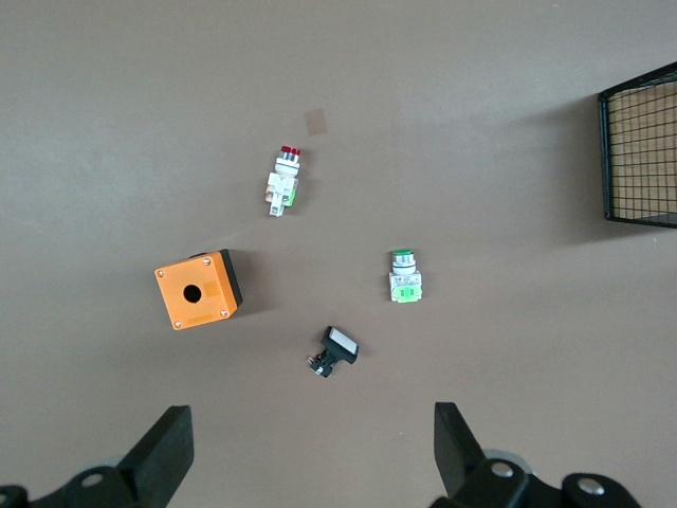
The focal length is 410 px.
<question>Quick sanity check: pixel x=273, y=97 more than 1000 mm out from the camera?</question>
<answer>no</answer>
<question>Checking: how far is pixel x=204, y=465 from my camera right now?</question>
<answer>586 mm.</answer>
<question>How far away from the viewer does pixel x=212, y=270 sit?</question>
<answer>I'd estimate 465 mm.</answer>
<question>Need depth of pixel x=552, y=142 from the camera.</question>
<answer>Roughly 499 mm from the viewpoint.</answer>
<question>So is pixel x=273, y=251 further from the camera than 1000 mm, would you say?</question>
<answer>no</answer>
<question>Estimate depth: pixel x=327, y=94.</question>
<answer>Roughly 494 mm.</answer>
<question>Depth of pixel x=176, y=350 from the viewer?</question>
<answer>555 mm from the camera.</answer>
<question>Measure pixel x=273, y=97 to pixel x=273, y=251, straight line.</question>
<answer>189 mm</answer>
